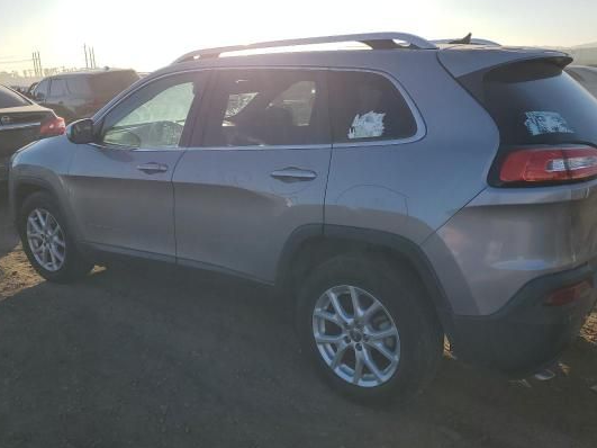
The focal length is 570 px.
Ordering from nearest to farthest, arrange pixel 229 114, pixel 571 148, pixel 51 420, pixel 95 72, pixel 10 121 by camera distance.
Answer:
pixel 571 148, pixel 51 420, pixel 229 114, pixel 10 121, pixel 95 72

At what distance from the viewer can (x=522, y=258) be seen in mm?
2352

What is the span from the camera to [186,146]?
3611 millimetres

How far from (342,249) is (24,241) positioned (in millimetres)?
3287

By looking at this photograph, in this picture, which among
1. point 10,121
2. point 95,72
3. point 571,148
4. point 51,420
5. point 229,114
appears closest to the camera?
point 571,148

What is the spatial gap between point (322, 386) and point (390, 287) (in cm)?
85

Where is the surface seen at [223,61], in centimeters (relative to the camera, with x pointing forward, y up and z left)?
(355, 101, 47)

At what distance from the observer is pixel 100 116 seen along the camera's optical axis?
4198 millimetres

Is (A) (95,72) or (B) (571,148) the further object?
(A) (95,72)

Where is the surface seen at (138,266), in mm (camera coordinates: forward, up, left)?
(4075, -302, 1140)

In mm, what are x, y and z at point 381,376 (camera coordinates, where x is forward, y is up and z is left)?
(2881, -779, -426)

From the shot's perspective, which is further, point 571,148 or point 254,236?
point 254,236

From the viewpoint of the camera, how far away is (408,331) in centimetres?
270

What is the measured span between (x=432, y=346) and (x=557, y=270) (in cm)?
68

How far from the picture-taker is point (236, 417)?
2.95 m

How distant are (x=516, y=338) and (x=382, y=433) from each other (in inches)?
32.5

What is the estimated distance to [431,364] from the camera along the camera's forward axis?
2727 mm

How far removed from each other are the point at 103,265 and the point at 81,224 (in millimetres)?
356

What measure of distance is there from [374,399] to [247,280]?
40.0 inches

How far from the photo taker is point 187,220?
359cm

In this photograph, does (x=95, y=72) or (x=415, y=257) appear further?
(x=95, y=72)

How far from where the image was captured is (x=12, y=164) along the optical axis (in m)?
4.94

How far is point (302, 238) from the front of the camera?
3.01 metres
